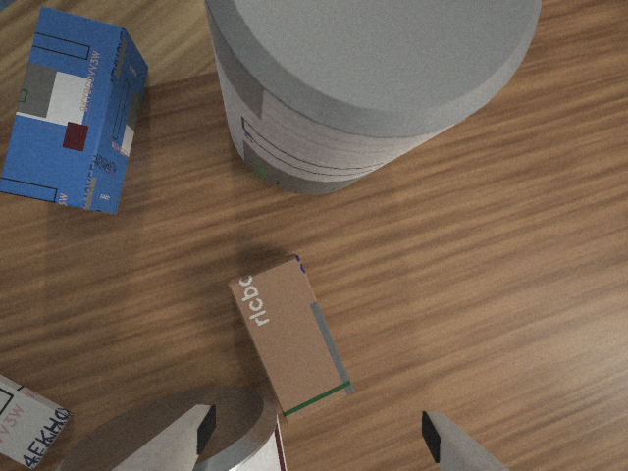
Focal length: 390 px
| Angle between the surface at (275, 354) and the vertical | 90° |
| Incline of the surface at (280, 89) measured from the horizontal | 45° |
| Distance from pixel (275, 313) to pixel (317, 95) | 0.106 metres |
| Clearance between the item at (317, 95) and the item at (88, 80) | 0.036 metres |
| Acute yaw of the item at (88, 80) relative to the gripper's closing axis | 80° |
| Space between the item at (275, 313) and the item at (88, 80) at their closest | 0.057 metres |
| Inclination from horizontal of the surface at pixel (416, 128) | 45° |
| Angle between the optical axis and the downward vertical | 9° |
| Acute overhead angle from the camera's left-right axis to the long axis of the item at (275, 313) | 67° |
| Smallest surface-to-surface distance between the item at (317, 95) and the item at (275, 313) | 0.027 metres |
